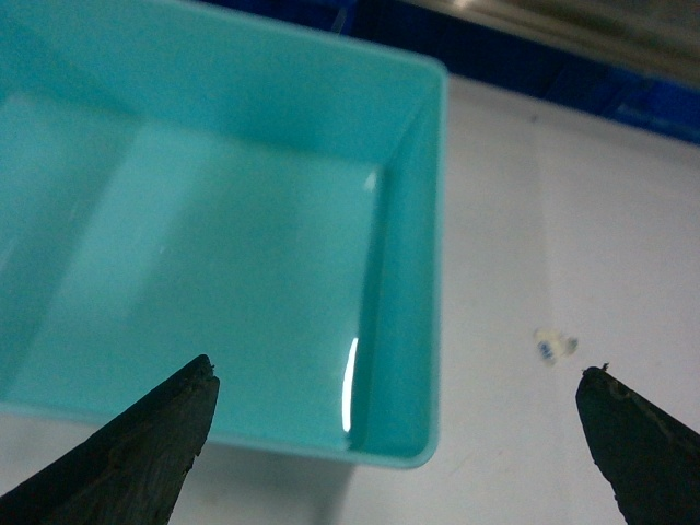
<question>find the forward offset of the light turquoise blue bin from the fingertips along the approach axis
Give it in centimeters. Just the number.</question>
<answer>24.5</answer>
<question>From the wrist camera, does the light turquoise blue bin show up left or right of the gripper?</question>
<answer>left</answer>
